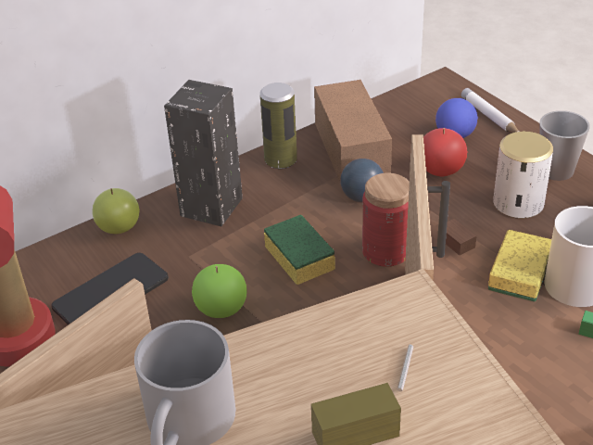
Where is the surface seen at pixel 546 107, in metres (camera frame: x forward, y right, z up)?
(2.815, 0.724, 0.335)

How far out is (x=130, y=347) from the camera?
1.04m

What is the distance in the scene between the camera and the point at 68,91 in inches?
55.74

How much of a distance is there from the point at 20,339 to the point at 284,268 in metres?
0.37

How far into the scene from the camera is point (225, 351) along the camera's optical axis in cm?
82.8

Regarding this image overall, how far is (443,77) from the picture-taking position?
5.692 ft

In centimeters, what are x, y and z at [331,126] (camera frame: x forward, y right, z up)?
(150.2, 5.4, 15.0)

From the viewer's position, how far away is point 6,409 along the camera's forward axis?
888 millimetres

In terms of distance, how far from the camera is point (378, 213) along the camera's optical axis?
1292mm

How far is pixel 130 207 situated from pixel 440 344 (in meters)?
0.62

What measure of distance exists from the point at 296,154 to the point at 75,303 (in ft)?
1.44

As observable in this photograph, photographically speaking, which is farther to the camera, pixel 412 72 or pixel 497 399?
pixel 412 72

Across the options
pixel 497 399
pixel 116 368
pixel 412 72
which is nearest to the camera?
pixel 497 399

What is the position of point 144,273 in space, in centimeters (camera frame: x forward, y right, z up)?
(135.4, -21.6, -7.1)

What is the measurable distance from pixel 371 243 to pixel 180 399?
580mm

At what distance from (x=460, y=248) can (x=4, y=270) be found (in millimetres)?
622

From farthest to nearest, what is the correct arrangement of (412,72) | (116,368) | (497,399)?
(412,72), (116,368), (497,399)

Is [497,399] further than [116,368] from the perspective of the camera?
No

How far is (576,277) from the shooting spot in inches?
49.38

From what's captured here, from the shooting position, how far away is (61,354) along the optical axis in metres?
0.96

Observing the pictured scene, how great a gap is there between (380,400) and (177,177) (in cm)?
66.5

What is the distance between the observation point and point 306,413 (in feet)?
2.87
